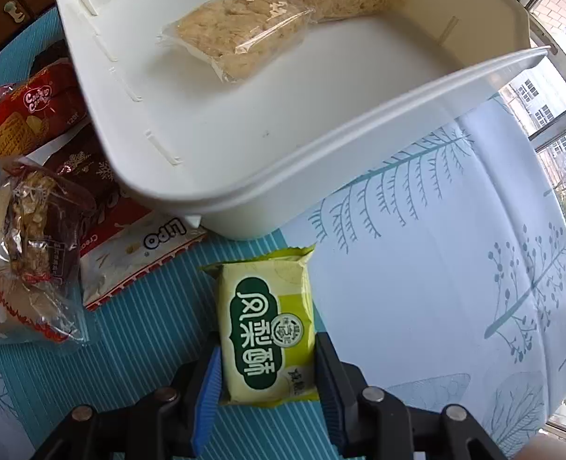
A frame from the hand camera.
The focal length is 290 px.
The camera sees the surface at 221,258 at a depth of 137 millimetres.
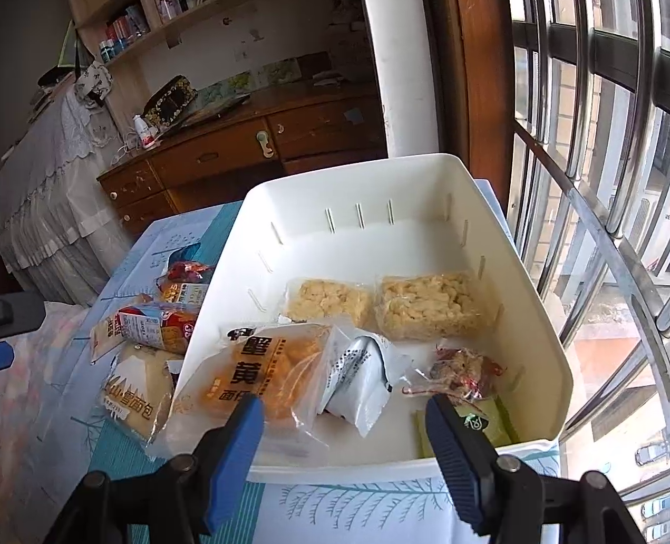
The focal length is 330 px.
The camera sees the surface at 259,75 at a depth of 1238 millimetres.
